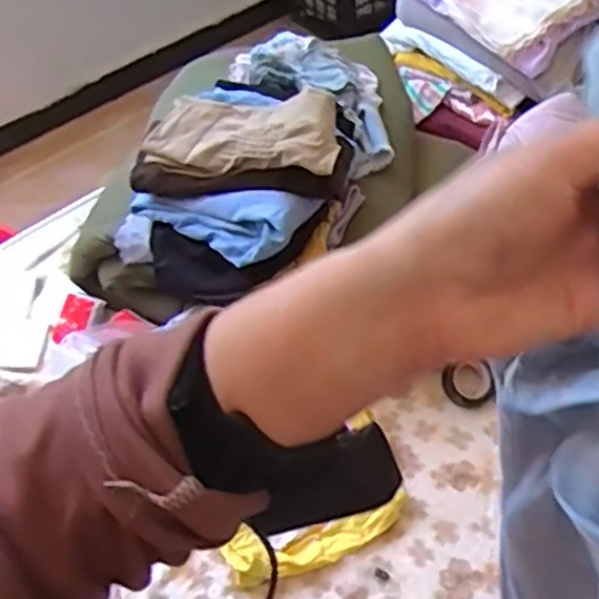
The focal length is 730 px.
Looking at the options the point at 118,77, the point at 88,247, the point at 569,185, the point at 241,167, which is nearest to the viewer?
the point at 569,185

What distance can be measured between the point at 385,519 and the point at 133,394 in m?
0.648

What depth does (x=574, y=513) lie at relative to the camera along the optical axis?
18.53 inches

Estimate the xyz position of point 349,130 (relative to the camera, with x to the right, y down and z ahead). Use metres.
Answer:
(0.071, -0.238, 1.018)

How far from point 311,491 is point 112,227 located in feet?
2.463

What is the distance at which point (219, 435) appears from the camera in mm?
292

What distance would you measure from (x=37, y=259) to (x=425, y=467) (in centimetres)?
67.7

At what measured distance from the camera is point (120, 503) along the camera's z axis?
0.970 ft

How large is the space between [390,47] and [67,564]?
119.2cm

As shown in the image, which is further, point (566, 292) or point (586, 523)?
point (586, 523)

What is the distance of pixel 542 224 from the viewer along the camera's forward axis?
0.821 feet

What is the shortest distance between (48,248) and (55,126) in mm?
881

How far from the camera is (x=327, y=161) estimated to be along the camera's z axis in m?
0.852

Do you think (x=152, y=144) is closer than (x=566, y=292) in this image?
No

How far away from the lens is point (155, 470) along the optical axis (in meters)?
0.284

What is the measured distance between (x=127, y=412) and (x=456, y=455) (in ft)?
2.350

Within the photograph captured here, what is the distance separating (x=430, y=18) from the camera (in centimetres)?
122.7

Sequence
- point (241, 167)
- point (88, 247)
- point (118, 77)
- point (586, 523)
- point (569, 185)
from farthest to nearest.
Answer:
point (118, 77) → point (88, 247) → point (241, 167) → point (586, 523) → point (569, 185)

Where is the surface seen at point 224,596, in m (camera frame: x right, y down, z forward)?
(-0.083, 0.336, 0.864)

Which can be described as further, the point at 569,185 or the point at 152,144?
the point at 152,144

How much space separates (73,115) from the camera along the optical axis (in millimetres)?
1982

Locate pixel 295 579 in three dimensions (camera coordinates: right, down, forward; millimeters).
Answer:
(-2, 317, 855)

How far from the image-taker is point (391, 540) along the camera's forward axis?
875mm
